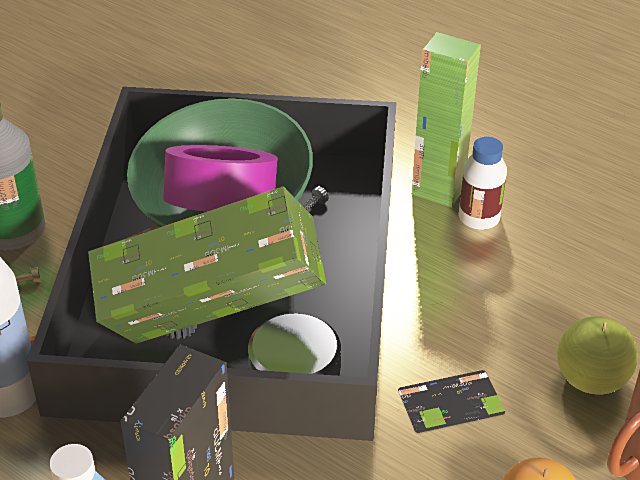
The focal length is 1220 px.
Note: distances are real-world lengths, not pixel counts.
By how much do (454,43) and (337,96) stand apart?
0.28 metres

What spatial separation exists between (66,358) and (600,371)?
46.6 cm

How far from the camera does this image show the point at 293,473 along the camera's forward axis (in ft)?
3.46

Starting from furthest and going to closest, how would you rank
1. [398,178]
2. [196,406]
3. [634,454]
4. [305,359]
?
1. [398,178]
2. [305,359]
3. [634,454]
4. [196,406]

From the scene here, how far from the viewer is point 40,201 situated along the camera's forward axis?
1.26 meters

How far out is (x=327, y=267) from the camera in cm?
123.6

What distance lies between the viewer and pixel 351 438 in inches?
42.52

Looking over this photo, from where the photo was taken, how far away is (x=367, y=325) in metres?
1.18

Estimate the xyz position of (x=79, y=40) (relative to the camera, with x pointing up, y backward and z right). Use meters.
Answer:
(0.251, -1.535, -0.302)

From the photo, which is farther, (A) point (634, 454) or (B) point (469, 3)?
(B) point (469, 3)

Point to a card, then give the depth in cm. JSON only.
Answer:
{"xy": [451, 401], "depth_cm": 111.2}

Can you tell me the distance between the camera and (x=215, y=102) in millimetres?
1271

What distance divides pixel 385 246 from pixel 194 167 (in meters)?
0.20

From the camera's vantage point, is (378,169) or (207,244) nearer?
(207,244)

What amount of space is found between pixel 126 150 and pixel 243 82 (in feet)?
0.66

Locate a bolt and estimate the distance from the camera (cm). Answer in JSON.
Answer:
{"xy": [317, 198], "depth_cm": 129.5}

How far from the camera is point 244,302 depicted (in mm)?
1115

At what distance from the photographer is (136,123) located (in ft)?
4.46

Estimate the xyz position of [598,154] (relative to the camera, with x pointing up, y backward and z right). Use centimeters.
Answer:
(9.6, -137.6, 31.4)
